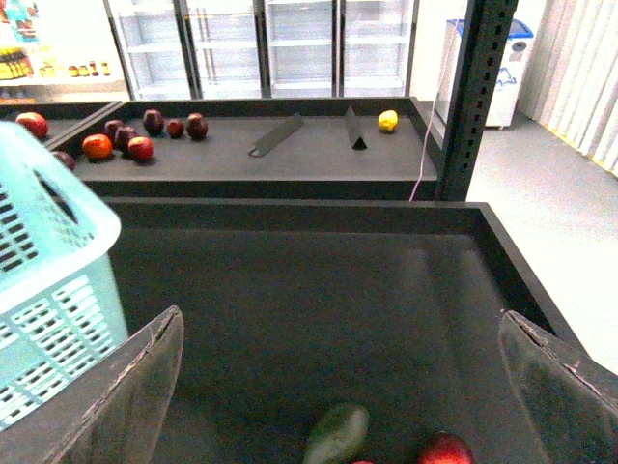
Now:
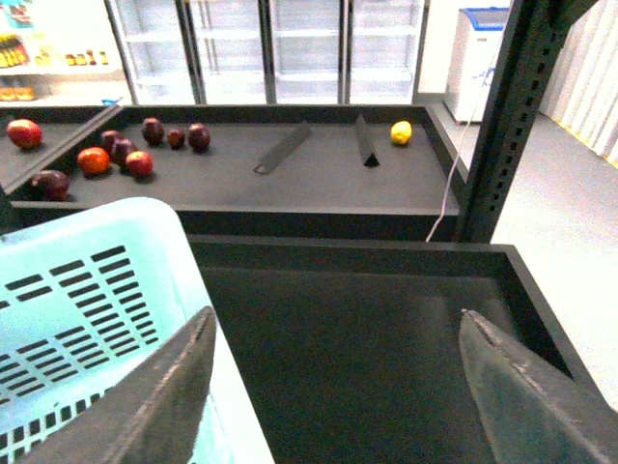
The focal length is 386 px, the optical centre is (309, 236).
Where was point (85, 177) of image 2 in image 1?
[89, 160]
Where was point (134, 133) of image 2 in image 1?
[136, 126]
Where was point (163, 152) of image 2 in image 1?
[163, 141]
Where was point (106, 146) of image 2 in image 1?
[109, 134]
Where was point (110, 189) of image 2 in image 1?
[113, 170]
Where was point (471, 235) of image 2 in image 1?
[448, 195]
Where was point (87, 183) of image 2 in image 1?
[91, 165]
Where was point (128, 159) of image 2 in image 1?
[131, 144]
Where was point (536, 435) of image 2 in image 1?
on the gripper
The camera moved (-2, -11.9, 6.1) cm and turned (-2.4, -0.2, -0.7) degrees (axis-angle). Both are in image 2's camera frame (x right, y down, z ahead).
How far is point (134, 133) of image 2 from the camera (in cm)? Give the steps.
Match in image 1: (136, 126)
Lens distortion: small
Corrected for the turn = (136, 126) rotated by (2.4, 0.2, 0.7) degrees = (137, 106)
Disparity in y = 106 − 133 = -27 px
Pixels from centre = 106 − 236 = -130 px
Depth = (focal length × move down − pixels from centre × move ahead) / disparity = (386 × (-11.9) − (-130) × 6.1) / (-27) = (-4593.4 − (-793)) / (-27) = -3800.4 / (-27) = 140.8 cm
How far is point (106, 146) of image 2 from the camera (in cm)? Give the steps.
Match in image 1: (109, 134)
Lens distortion: small
Corrected for the turn = (109, 134) rotated by (2.4, 0.2, 0.7) degrees = (110, 114)
Disparity in y = 114 − 146 = -32 px
Pixels from centre = 114 − 236 = -122 px
Depth = (focal length × move down − pixels from centre × move ahead) / disparity = (386 × (-11.9) − (-122) × 6.1) / (-32) = (-4593.4 − (-744.2)) / (-32) = -3849.2 / (-32) = 120.3 cm
